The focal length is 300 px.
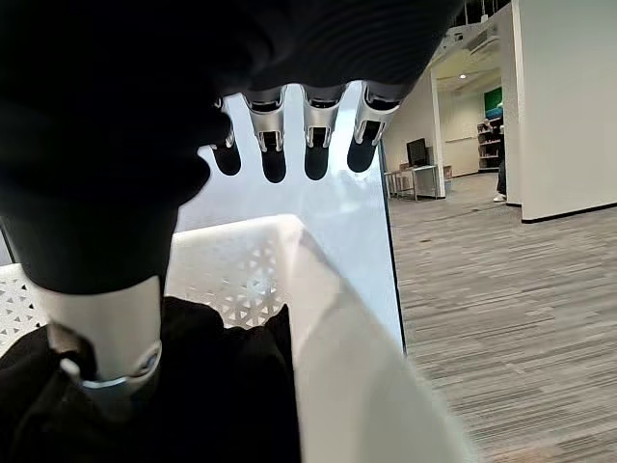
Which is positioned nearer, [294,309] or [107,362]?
[107,362]

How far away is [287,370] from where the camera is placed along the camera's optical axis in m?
0.098

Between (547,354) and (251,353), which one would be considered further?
(547,354)

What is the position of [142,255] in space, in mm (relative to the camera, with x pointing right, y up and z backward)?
(-31, -2, -62)

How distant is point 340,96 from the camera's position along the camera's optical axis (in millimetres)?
120

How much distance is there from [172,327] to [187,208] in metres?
0.452

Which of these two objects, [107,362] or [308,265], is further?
[308,265]

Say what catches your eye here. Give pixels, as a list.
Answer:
- dark garment (213, 385)

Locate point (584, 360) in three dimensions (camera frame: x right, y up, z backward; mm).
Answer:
(1157, -456, -1202)

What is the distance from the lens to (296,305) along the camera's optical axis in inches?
4.97

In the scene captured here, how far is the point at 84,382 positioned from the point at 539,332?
184.8cm

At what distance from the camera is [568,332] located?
139.0cm

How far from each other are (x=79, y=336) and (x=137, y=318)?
1.1 centimetres

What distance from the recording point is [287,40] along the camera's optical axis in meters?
0.060

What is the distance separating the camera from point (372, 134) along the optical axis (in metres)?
0.133

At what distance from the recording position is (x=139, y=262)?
2.45 inches

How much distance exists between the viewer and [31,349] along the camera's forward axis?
0.098 m

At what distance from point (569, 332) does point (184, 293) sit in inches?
70.29
